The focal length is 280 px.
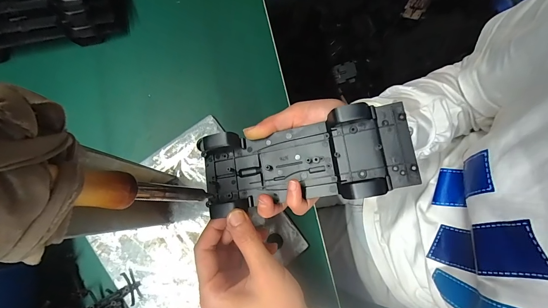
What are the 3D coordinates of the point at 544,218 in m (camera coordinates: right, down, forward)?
(0.194, 0.047, 0.204)

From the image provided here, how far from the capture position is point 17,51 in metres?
0.353

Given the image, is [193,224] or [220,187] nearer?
[220,187]

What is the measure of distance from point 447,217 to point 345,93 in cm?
74.1

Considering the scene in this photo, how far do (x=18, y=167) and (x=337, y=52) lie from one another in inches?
40.26

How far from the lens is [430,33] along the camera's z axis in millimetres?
868

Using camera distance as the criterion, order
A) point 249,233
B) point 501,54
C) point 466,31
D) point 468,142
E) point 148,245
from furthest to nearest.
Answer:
point 466,31, point 468,142, point 148,245, point 501,54, point 249,233

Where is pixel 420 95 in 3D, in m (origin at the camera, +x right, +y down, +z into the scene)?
(0.160, -0.064, 0.309)

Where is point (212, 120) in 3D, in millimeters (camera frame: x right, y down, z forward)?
(-76, -41, 343)

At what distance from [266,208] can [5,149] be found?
0.611ft

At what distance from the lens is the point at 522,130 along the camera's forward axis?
0.731ft

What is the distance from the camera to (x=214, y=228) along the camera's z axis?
258 mm

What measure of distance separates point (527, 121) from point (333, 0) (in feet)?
3.279

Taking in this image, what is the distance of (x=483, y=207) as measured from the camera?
0.248 meters

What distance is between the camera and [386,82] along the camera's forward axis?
92.5 cm

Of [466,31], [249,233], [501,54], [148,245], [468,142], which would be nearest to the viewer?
[249,233]

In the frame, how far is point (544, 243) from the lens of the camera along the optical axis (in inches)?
7.90

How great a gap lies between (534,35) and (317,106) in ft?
0.618

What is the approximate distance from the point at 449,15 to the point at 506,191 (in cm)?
86.3

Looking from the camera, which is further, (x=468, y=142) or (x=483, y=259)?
(x=468, y=142)

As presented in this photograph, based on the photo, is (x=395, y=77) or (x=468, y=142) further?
(x=395, y=77)

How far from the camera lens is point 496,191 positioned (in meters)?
0.236

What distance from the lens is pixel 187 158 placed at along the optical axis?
0.333 m
